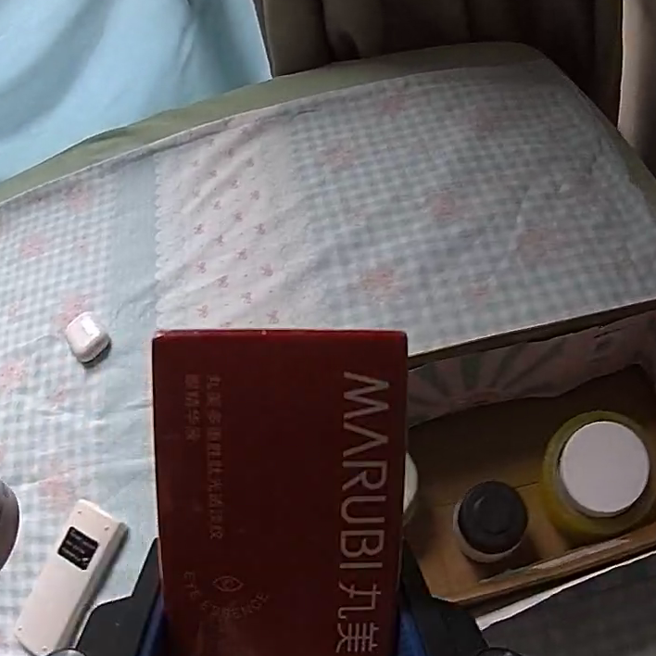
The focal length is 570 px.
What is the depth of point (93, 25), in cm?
80.1
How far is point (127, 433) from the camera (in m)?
0.552
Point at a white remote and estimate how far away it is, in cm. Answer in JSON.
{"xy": [87, 546], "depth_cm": 49.3}
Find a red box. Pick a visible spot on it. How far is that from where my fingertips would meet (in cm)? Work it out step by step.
Where the fingertips would meet: at (280, 570), depth: about 12.9 cm
Red box: at (277, 433), depth: about 9.0 cm
Forward = object depth - fingertip depth = 9.0 - 12.9 = -3.9 cm
Right of the fingertips: about -0.1 cm
Down from the fingertips: about -3.3 cm
Total distance = sqrt(forward^2 + right^2 + down^2) = sqrt((-3.9)^2 + (-0.1)^2 + (-3.3)^2) = 5.1 cm
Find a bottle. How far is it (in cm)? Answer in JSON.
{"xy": [597, 487], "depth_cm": 35.8}
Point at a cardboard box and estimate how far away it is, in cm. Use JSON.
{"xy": [488, 403], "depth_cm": 44.9}
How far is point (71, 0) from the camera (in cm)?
74.6
